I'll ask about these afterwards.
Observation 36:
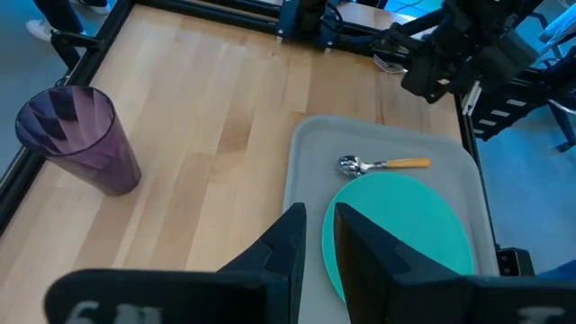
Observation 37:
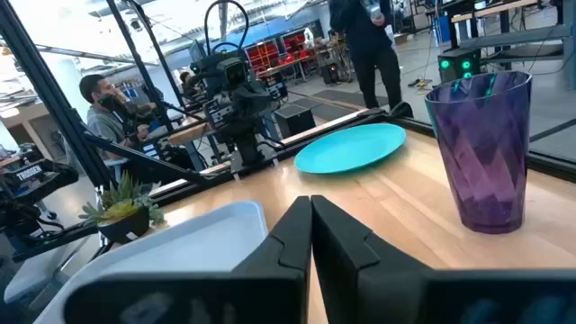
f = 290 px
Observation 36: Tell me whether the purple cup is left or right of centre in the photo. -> left
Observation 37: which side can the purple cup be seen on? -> right
